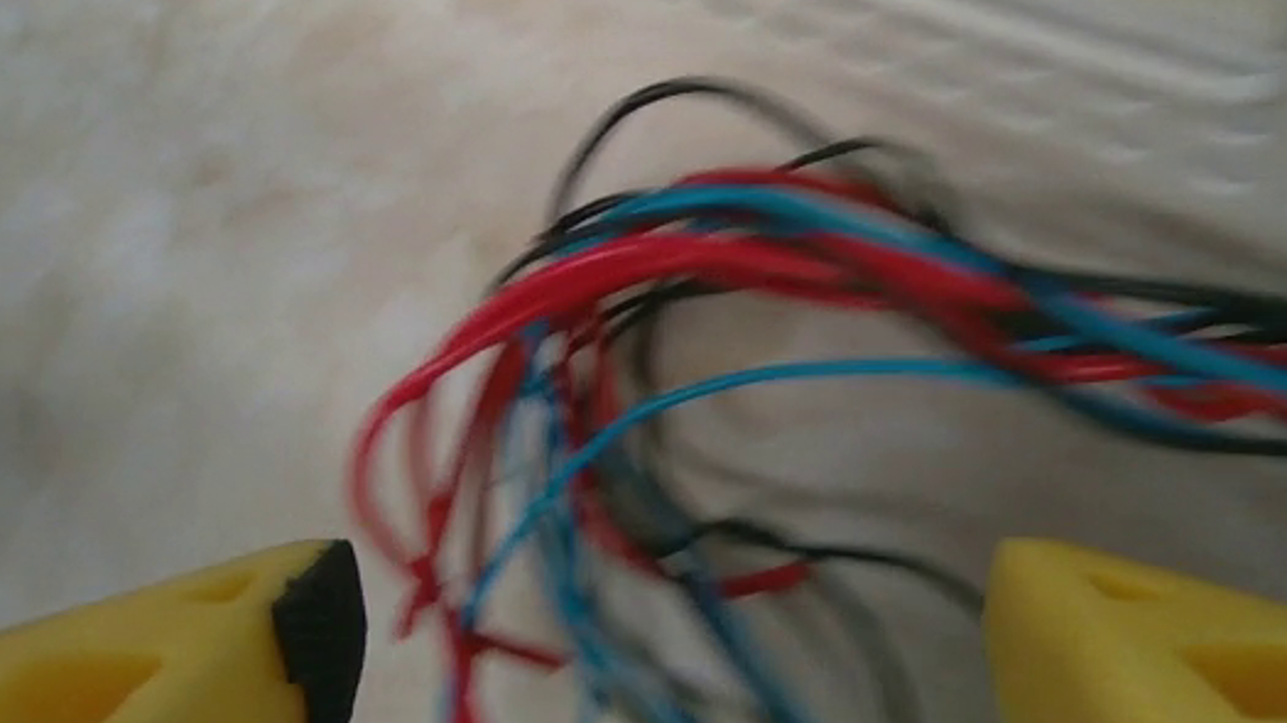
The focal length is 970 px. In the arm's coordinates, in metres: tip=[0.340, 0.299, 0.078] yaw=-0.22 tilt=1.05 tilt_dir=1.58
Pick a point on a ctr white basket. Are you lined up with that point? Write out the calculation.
Ctr white basket: at (1209, 47)
Spot straight below the gripper: (827, 669)
Gap right in the image ≈ 0.063 m
Gap up in the image ≈ 0.055 m
Image right, in the arm's axes = (cos(yaw), sin(yaw)) = (cos(-0.22), sin(-0.22)) = (0.976, -0.218)
Image up, in the arm's axes = (-sin(yaw), cos(yaw)) = (0.218, 0.976)
Move = gap right × image right + gap up × image up = 0.063 × (0.976, -0.218) + 0.055 × (0.218, 0.976) = (0.073, 0.040) m
New position = tip + move = (0.340, 0.299) + (0.073, 0.040) = (0.413, 0.339) m
Length of the move = √(0.073² + 0.040²) = 0.083 m
Lined up (within 0.02 m)? 0.083 ≥ 0.02, so no
